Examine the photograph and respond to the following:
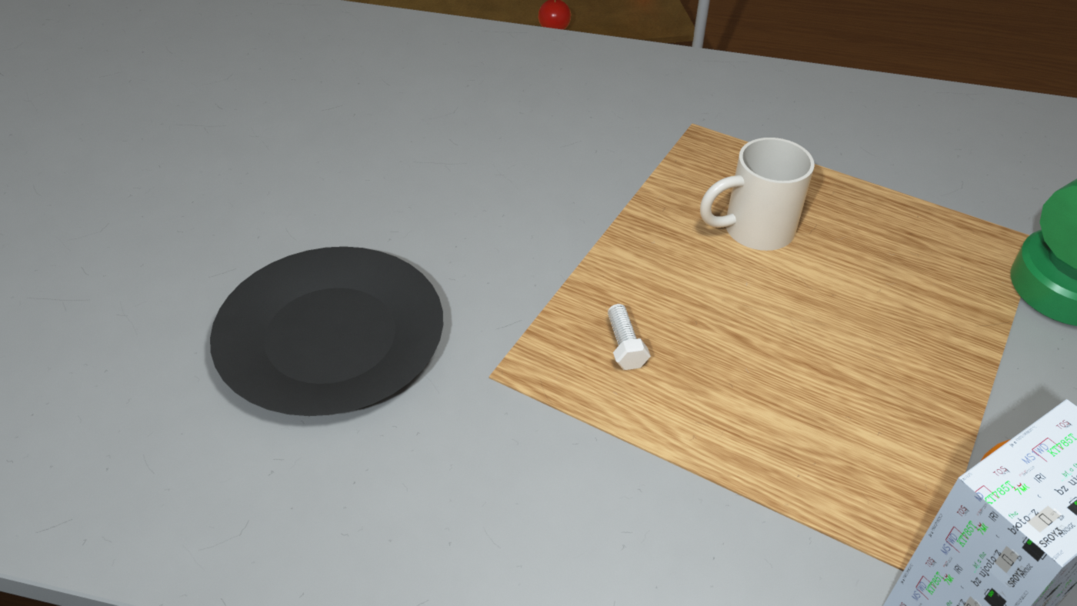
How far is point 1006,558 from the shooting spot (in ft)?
1.67

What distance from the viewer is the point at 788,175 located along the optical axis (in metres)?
0.88

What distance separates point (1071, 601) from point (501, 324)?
1.512 ft

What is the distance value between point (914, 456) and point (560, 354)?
282mm

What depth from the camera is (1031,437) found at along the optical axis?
0.53 meters

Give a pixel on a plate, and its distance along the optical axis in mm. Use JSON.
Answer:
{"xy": [326, 331], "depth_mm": 793}

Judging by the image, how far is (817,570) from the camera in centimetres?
65.2

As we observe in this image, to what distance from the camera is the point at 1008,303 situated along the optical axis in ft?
2.73

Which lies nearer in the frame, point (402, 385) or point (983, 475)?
point (983, 475)

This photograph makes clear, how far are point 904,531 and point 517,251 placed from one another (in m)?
0.40

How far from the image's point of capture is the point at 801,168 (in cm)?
85.9

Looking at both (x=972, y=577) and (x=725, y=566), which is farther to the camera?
(x=725, y=566)

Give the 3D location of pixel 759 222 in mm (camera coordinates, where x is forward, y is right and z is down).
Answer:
(852, 198, -72)

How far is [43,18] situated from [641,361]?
86.8cm

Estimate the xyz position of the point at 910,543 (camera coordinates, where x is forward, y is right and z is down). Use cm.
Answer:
(66.5, 26.0, 16.8)

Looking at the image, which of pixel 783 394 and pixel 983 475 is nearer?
pixel 983 475

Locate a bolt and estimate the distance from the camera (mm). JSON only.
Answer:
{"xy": [627, 340], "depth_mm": 768}

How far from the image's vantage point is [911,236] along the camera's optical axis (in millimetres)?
890

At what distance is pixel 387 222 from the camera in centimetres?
89.6
